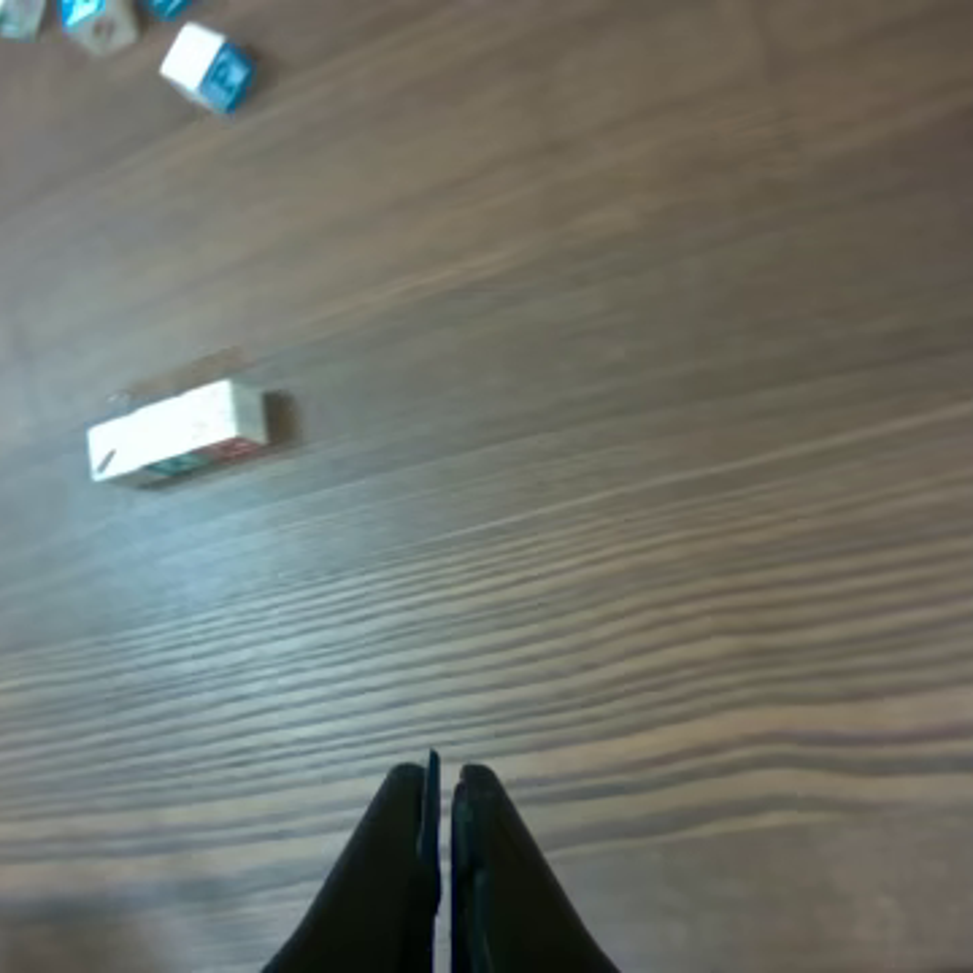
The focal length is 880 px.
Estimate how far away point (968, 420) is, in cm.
35.0
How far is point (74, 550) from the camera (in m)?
0.499
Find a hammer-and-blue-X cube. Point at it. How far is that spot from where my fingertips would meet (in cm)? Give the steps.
Where the fingertips would meet: pixel (441, 805), depth ≈ 9.5 cm
Hammer-and-blue-X cube: pixel (209, 68), depth ≈ 47.9 cm
Ahead = object depth - fingertip depth = 47.9 - 9.5 = 38.4 cm
Right of the fingertips ≈ -12.8 cm
Down from the fingertips ≈ -26.2 cm
Straight-line distance = √(ahead² + right² + down²) = √(38.4² + (-12.8)² + (-26.2)²) = 48.2 cm
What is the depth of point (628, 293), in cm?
40.5
